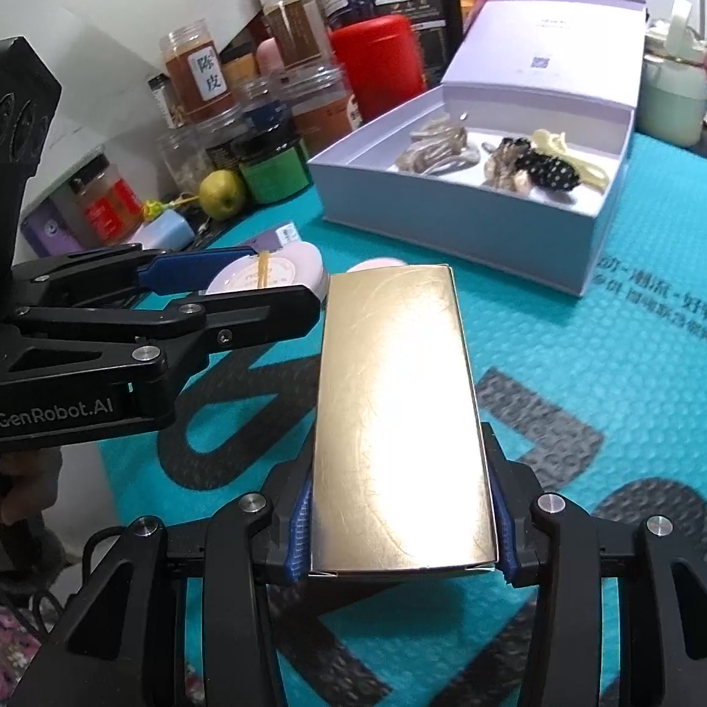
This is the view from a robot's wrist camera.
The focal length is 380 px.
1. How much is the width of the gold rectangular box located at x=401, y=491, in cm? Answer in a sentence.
The gold rectangular box located at x=401, y=491 is roughly 4.2 centimetres across.
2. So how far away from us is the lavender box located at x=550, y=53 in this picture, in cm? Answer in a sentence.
From the look of it, the lavender box located at x=550, y=53 is 30.7 centimetres from the camera.
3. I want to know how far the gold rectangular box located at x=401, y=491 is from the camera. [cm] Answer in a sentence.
The gold rectangular box located at x=401, y=491 lies at roughly 8.3 centimetres from the camera.
